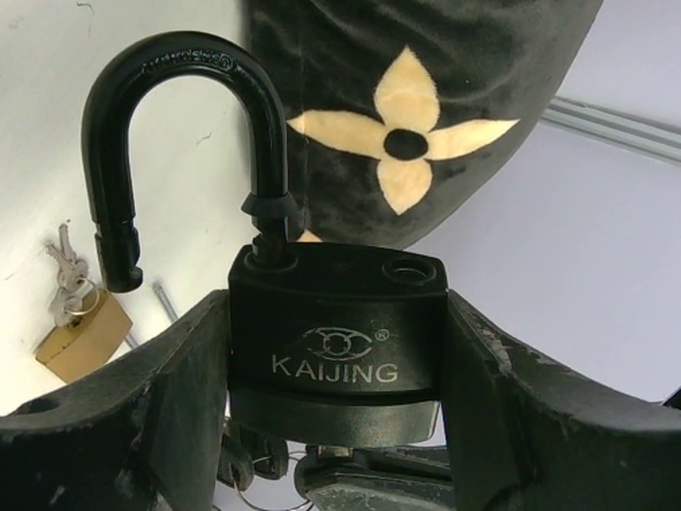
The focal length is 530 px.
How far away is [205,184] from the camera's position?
0.403 meters

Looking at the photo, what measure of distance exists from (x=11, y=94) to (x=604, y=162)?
0.748 metres

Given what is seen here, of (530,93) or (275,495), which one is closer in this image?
(530,93)

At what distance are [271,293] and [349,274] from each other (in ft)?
0.066

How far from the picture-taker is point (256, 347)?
132 mm

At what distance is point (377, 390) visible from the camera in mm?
131

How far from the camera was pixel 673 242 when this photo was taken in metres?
0.703

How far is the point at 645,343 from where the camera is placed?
67.6 centimetres

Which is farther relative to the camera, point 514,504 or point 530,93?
point 530,93

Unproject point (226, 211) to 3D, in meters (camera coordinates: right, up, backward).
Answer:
(-0.097, 0.037, -0.447)

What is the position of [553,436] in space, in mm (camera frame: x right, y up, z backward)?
(26, -22, -65)

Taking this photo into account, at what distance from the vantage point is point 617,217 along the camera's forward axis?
729mm

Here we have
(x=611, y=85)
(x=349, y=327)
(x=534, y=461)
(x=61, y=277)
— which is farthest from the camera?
(x=611, y=85)

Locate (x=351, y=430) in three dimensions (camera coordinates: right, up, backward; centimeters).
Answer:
(0.3, -4.4, -13.3)

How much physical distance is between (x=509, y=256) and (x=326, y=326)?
66.7cm

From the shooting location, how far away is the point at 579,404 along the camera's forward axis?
7.3 centimetres

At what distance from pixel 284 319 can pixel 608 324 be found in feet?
2.227

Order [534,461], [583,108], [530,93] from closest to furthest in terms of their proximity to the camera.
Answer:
[534,461]
[530,93]
[583,108]

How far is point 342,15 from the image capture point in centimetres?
31.3

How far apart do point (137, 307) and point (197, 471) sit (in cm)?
30.8

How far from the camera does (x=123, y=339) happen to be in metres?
0.366

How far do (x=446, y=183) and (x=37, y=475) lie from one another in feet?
1.363

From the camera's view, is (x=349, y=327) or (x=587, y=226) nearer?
(x=349, y=327)
